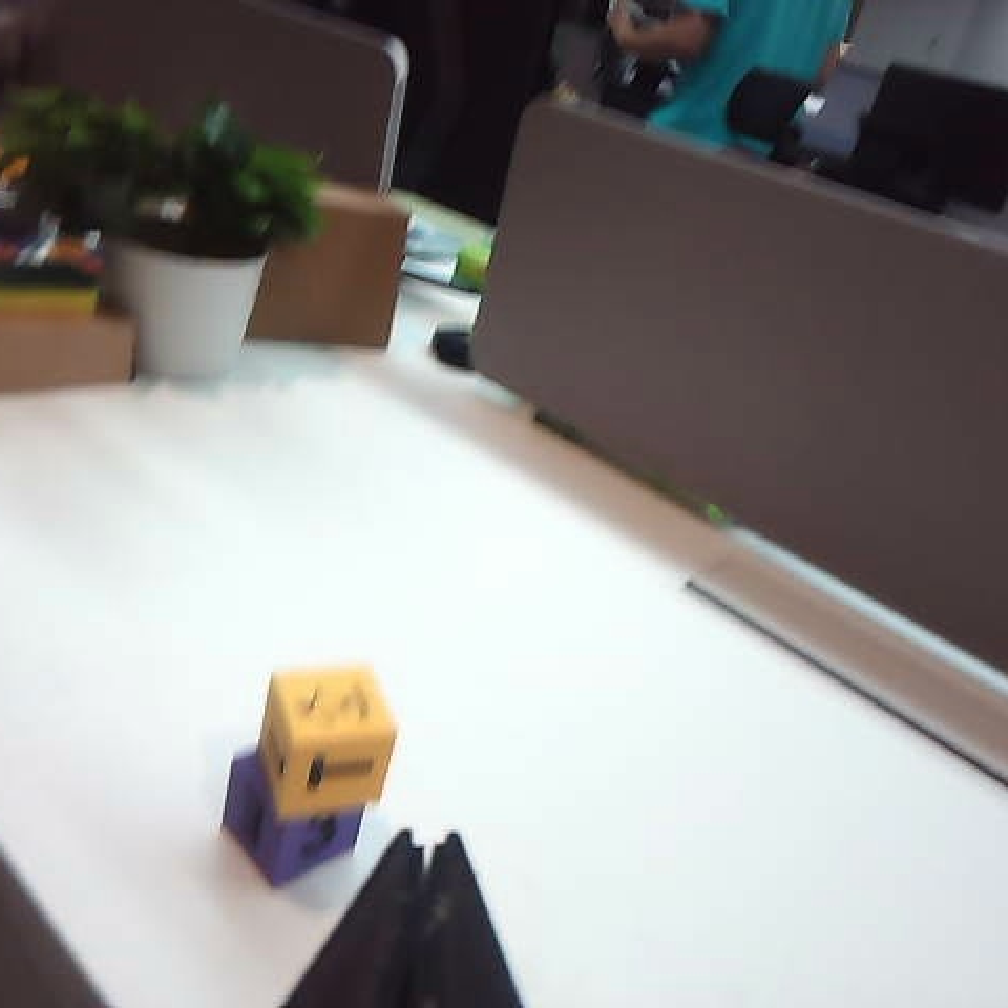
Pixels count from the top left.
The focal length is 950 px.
Suppose a robot must pull the white plant pot located at (187, 303), not push it, so it ends up further off-centre in the image. Which side of the white plant pot located at (187, 303) should the gripper hold, right or left? Answer in JSON.
Answer: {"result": "left"}
To keep a napkin apart from the white plant pot located at (187, 303), which side of the photo, left or right, should it be placed on? Answer in JSON.
Answer: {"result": "right"}
